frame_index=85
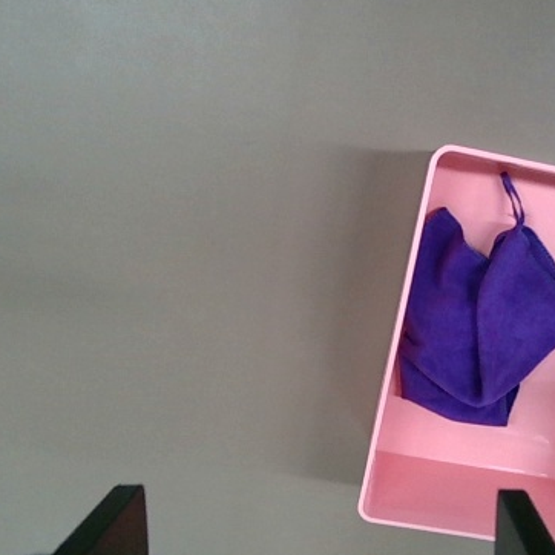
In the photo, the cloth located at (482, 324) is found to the right of the gripper.
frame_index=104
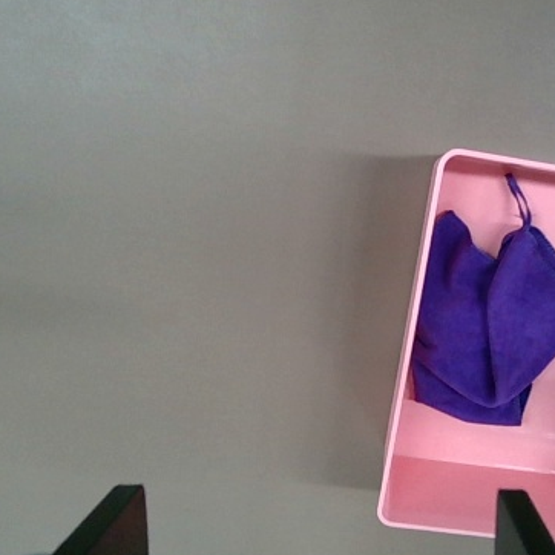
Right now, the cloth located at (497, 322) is forty centimetres from the gripper tips.
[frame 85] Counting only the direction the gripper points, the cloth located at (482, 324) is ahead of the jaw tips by thirty-seven centimetres.
